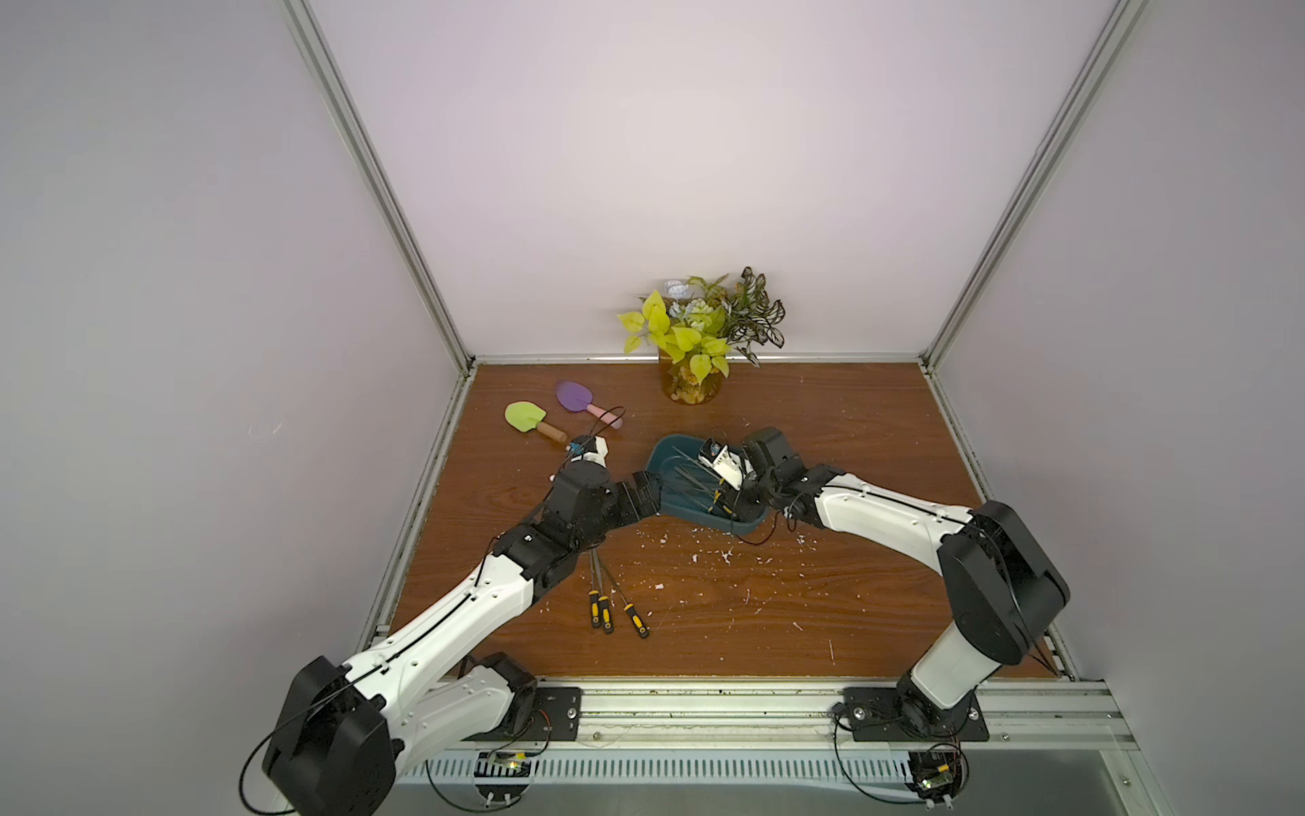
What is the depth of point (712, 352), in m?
0.972
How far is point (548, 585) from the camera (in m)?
0.575
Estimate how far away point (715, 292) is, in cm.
106.8
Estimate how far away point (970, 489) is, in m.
1.014
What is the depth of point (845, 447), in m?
1.080
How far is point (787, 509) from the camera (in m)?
0.666
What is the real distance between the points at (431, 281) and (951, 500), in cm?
118.7
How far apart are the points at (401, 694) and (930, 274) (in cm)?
116.8
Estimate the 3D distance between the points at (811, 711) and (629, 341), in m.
0.706
